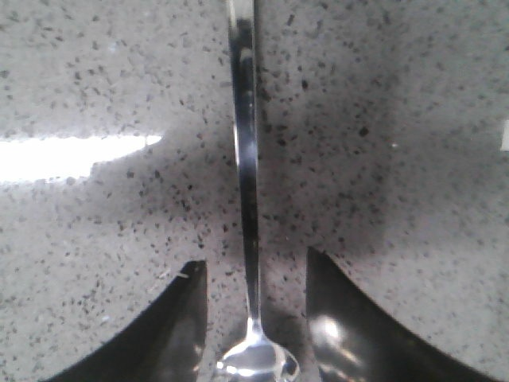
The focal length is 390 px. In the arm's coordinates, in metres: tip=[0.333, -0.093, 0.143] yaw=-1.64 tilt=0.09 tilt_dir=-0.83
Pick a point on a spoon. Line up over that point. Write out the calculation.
Spoon: pixel (257, 360)
Spot straight below the gripper: (255, 242)
Gap right in the picture ≈ 0.000 m
Gap up in the picture ≈ -0.054 m
Picture right, in the arm's axes = (cos(yaw), sin(yaw)) = (cos(-1.64), sin(-1.64)) = (-0.069, -0.998)
Picture up, in the arm's axes = (-sin(yaw), cos(yaw)) = (0.998, -0.069)
Move = gap right * picture right + gap up * picture up = 0.000 * (-0.069, -0.998) + (-0.054) * (0.998, -0.069) = (-0.054, 0.004) m
New position = tip + move = (0.333, -0.093) + (-0.054, 0.004) = (0.279, -0.089) m
Length of the move = sqrt((-0.054)^2 + 0.004^2) = 0.054 m
Lined up before the move (within 0.02 m)? 0.054 >= 0.02, so no
